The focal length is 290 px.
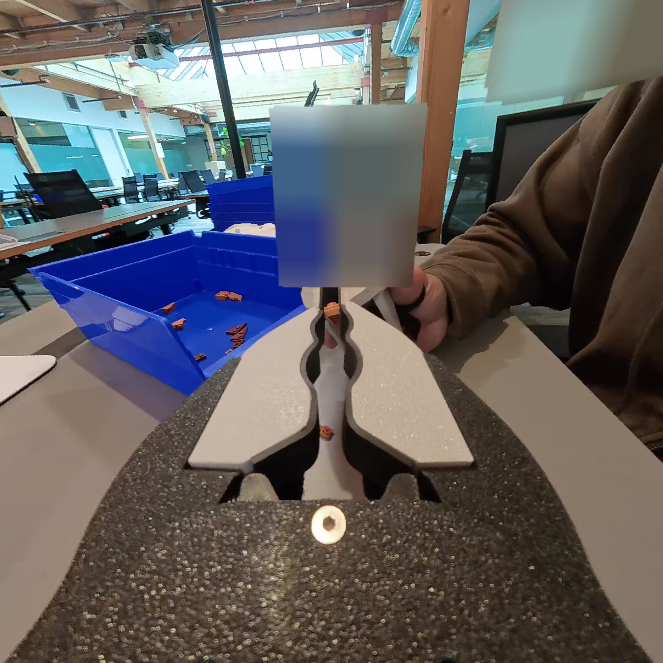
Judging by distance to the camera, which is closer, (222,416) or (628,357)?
(222,416)

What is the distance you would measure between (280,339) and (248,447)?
0.043 meters

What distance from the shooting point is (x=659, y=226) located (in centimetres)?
22.3

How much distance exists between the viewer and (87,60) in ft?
15.335

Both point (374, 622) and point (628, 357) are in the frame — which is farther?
point (628, 357)

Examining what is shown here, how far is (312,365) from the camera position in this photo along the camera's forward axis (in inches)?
4.02

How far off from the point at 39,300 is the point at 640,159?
375.5 cm

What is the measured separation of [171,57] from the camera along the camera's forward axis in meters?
4.458

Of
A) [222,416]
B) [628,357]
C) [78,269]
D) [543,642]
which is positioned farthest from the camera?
[78,269]

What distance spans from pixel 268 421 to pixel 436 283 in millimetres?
234

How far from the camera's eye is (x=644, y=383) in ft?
0.772

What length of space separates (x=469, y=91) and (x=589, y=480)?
5180 millimetres

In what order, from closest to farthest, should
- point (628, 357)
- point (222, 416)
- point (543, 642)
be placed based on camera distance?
point (543, 642)
point (222, 416)
point (628, 357)

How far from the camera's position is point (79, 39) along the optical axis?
4452 mm

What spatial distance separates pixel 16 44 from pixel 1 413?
25.729 ft

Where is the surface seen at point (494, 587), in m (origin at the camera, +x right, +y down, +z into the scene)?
(0.024, 0.038, 0.043)

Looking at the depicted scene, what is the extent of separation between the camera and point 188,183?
170.80 inches

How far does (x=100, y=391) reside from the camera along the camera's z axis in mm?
293

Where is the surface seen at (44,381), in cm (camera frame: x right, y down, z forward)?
(-31.6, 5.5, 31.3)

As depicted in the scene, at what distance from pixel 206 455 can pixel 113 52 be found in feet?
23.520

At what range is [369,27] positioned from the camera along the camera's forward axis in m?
4.499

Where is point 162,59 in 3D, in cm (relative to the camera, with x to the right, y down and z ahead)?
(-262.4, -421.4, 439.5)
